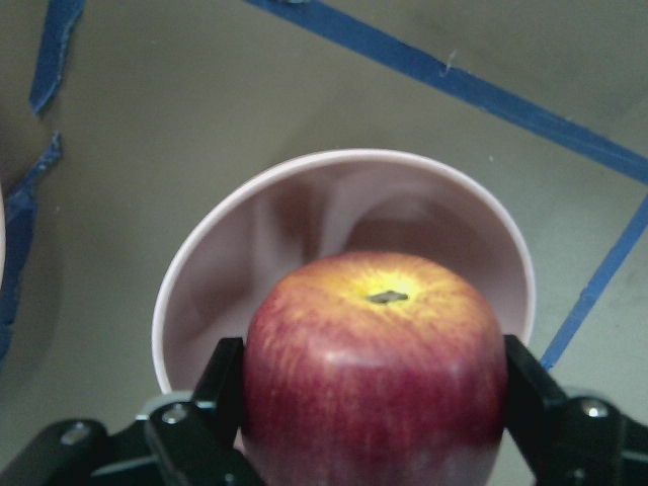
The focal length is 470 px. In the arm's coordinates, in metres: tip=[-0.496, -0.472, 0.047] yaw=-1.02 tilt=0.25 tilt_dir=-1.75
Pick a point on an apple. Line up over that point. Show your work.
Apple: pixel (375, 359)
Going straight down, the gripper lands at: (366, 356)
Error right in the image ≈ -0.008 m
Error up in the image ≈ 0.027 m
Image right, in the arm's axes = (cos(yaw), sin(yaw)) = (cos(-1.02), sin(-1.02)) = (0.523, -0.852)
Image up, in the arm's axes = (-sin(yaw), cos(yaw)) = (0.852, 0.523)
Move = error right × image right + error up × image up = -0.008 × (0.523, -0.852) + 0.027 × (0.852, 0.523) = (0.019, 0.021) m
Goal = tip + move = (-0.496, -0.472) + (0.019, 0.021) = (-0.477, -0.451) m
Length of the move = √(0.019² + 0.021²) = 0.028 m
Lined up to begin with (within 0.02 m)? 0.028 ≥ 0.02, so no
